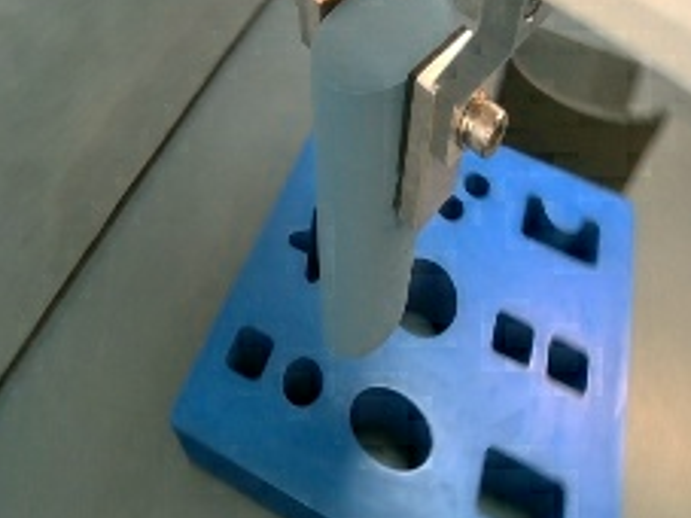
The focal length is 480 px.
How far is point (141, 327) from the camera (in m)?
0.327
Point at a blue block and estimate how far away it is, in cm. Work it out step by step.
Pixel: (470, 458)
Edges: (191, 379), (623, 398)
Apparent size = √((623 - 191)² + (398 - 379)²) = 432 px
Real size ≈ 24.1 cm
Depth = focal length · real size / apparent size = 480 · 24.1 / 432 = 26.8 cm
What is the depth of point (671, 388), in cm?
32.5
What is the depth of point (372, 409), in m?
0.277
